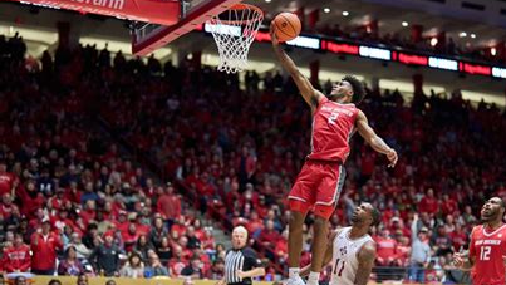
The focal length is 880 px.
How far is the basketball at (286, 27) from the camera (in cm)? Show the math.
Endpoints: (285, 11), (285, 42)
Real span: about 28.4 cm
Span in the image = 42 - 11 = 31 px
Distance from the camera = focal length * real span / span in the image = 880 * 28.4 / 31 = 806.2 cm
